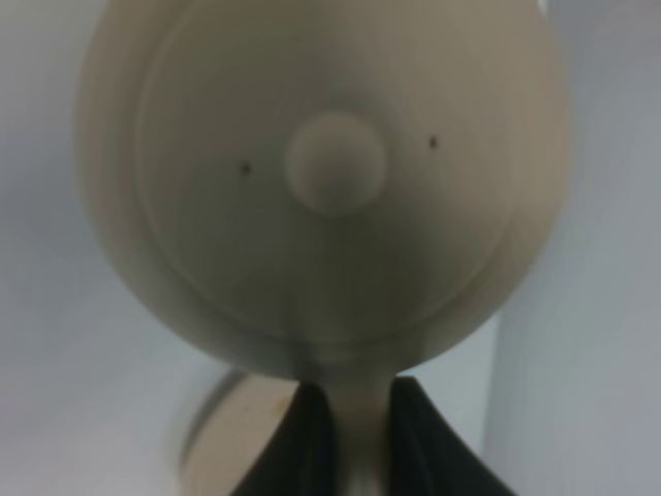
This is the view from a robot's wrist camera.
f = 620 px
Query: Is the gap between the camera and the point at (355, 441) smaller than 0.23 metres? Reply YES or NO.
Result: YES
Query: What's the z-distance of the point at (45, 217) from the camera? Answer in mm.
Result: Its depth is about 188 millimetres.
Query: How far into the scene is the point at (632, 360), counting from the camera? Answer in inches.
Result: 17.1 inches or so.
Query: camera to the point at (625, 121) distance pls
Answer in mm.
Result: Somewhere near 375 millimetres.
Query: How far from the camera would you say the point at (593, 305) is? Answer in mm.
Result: It's roughly 440 millimetres from the lens.
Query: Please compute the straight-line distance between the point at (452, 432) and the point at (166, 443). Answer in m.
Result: Approximately 0.209 metres.
